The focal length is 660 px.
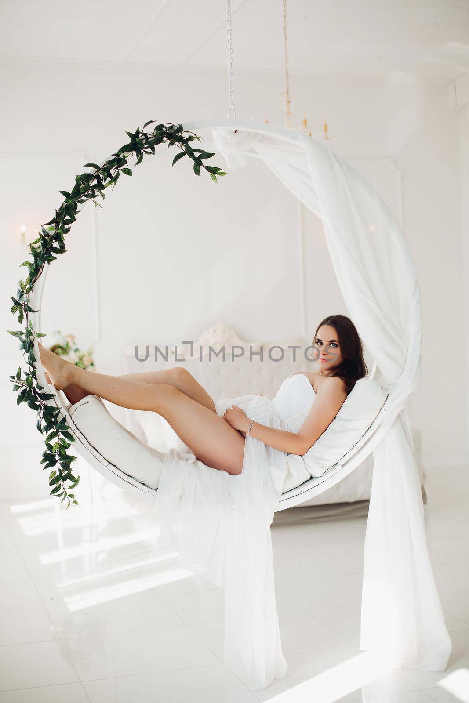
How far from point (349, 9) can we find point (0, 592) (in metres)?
4.48

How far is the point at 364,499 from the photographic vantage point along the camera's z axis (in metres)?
4.43

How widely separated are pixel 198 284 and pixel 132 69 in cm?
193

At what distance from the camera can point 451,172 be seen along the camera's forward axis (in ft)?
21.3

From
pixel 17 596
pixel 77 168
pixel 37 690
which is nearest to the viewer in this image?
pixel 37 690

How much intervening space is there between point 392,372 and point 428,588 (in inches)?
31.7

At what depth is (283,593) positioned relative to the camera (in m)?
3.17

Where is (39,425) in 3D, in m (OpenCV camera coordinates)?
(-0.68, 0.26, 2.31)

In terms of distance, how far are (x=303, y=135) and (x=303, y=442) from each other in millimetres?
1166

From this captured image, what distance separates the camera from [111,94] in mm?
5703

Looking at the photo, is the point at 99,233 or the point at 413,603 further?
the point at 99,233

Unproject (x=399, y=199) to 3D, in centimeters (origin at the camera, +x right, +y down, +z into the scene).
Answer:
(158, -145, 634)

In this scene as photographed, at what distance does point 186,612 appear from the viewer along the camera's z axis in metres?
2.95

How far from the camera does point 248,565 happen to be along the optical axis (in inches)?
92.8

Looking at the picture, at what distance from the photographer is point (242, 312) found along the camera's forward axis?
5.98 meters

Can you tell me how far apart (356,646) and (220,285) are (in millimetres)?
3811

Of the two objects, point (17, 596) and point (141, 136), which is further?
point (17, 596)

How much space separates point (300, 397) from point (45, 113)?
386cm

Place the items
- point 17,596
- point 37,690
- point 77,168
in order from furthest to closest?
point 77,168 > point 17,596 > point 37,690

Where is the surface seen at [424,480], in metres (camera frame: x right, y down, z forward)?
(1.35, 0.91, 4.69)

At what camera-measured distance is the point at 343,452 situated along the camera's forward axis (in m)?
2.49

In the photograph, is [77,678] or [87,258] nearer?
[77,678]

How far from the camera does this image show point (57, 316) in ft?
18.4
